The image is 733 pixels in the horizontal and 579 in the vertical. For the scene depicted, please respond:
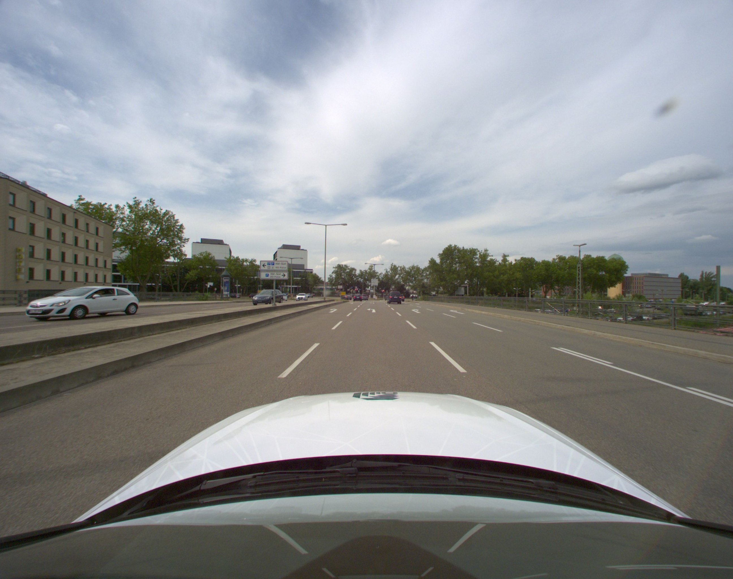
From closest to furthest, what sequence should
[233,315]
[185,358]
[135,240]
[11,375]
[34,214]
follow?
[11,375], [185,358], [233,315], [34,214], [135,240]

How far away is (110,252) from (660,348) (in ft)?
246

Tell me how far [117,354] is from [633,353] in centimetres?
1221

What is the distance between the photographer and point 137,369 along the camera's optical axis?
214 inches

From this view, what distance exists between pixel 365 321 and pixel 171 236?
69.6 m

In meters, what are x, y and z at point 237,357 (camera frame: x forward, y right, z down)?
(6.32, -3.10, 1.59)

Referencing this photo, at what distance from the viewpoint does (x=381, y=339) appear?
8475mm

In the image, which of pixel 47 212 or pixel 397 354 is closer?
pixel 397 354

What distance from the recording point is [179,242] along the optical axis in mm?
65538

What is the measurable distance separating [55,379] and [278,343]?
4283 mm

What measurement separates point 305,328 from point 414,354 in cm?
598

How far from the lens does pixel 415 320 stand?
1413 cm

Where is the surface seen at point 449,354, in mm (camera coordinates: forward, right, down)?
(6592, 1876, 1589)

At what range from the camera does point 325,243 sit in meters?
36.6

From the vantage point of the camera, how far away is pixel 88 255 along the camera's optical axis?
152 feet

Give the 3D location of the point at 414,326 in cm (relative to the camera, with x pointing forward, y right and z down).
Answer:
(1160, 182, 161)

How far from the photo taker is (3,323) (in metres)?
10.6

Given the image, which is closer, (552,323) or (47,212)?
(552,323)

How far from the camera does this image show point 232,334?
9353 millimetres

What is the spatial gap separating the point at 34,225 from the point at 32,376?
49207mm

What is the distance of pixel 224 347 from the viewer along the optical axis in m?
7.39

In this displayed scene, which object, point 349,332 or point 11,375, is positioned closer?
point 11,375

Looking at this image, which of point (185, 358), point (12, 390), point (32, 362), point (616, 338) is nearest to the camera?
point (12, 390)
